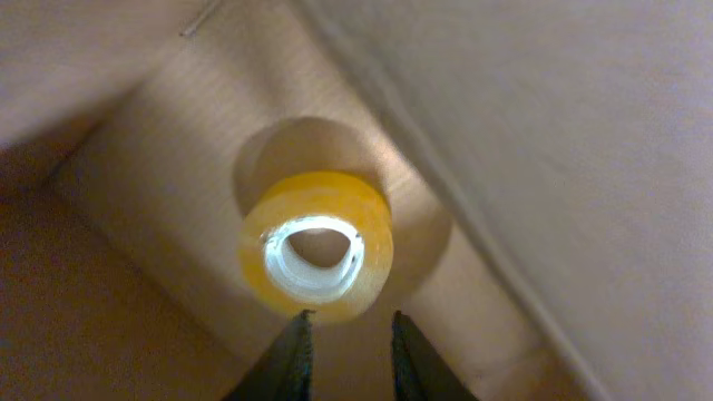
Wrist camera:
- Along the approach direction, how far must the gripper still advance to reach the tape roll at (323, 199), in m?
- approx. 0.039 metres
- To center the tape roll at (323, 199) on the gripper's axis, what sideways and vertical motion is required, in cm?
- left: 1.0 centimetres, up: 2.0 centimetres
